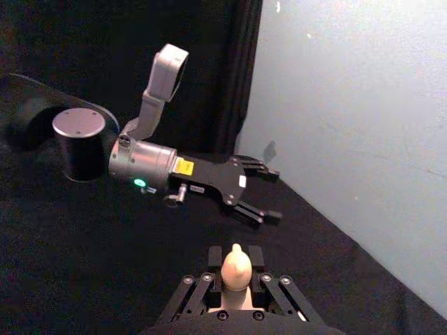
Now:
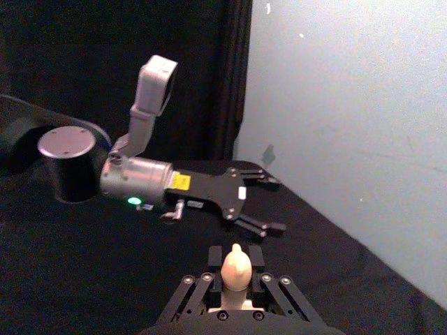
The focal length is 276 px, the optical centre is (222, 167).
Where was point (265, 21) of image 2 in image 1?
[274, 19]
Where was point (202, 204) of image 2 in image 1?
[203, 189]
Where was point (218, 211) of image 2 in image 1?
[219, 197]
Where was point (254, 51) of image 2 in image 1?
[261, 48]
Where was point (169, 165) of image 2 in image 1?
[174, 150]
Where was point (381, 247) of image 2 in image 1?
[373, 244]
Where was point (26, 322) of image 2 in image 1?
[33, 288]
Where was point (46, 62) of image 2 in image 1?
[56, 47]
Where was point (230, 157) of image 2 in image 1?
[231, 151]
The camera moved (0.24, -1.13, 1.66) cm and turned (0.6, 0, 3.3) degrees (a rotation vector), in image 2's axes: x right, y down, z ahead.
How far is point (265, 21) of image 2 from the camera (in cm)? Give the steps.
Same point in image 1: (274, 19)
Lens distortion: small
With the camera's turn undone = (274, 19) rotated by (-0.6, 0, -3.3) degrees = (265, 20)
Disparity in y = 20 − 21 = -1 px, too small to triangulate
Estimated depth ≈ 80.5 cm
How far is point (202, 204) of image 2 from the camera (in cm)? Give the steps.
Same point in image 1: (203, 189)
Lens distortion: small
With the camera's turn undone = (203, 189) rotated by (-0.6, 0, -3.3) degrees = (204, 193)
Disparity in y = 193 − 204 = -11 px
Pixels from centre = 193 − 167 = 26 px
Depth = (focal length × move down − pixels from centre × move ahead) ÷ disparity = (276 × (-1.13) − 26 × 1.66) ÷ (-11) = (-311.88 − 43.16) ÷ (-11) = -355.04 ÷ (-11) = 32.3 cm
